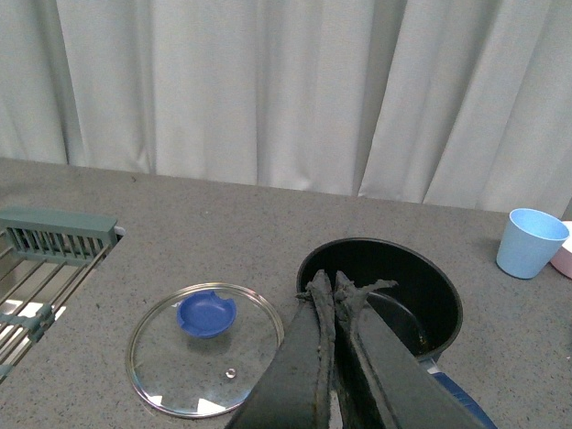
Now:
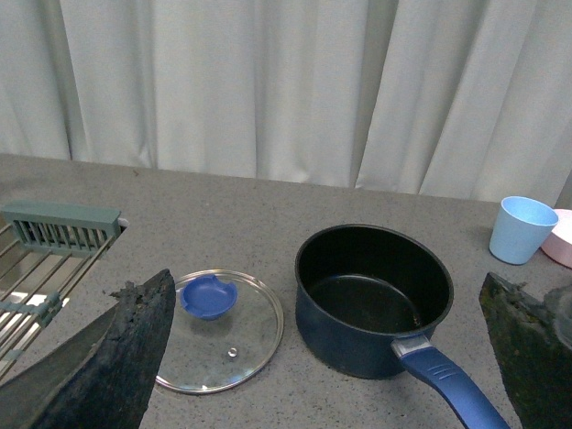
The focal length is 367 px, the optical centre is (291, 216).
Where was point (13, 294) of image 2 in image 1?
[7, 302]
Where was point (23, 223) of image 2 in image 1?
[16, 230]
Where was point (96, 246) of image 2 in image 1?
[92, 254]
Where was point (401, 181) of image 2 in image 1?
[405, 190]
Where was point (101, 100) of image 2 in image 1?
[98, 104]
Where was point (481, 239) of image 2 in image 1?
[488, 251]
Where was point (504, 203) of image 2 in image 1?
[512, 216]
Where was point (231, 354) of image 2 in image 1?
[229, 375]
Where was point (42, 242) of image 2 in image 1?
[36, 250]
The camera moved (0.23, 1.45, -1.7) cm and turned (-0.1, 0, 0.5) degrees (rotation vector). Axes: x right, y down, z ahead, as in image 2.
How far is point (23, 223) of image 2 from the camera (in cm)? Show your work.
Same point in image 1: (16, 230)
Lens distortion: small
Without the rotation = (16, 230) rotated by (0.1, 0, -0.5) degrees = (16, 232)
Disparity in y = 232 - 223 = 9 px, too small to triangulate
Depth by eye: about 61.3 cm
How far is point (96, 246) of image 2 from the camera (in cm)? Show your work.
Same point in image 1: (92, 254)
Lens distortion: small
Without the rotation = (92, 254) rotated by (0.1, 0, -0.5) degrees = (92, 255)
Disparity in y = 255 - 246 = 9 px, too small to triangulate
Depth by eye: about 61.4 cm
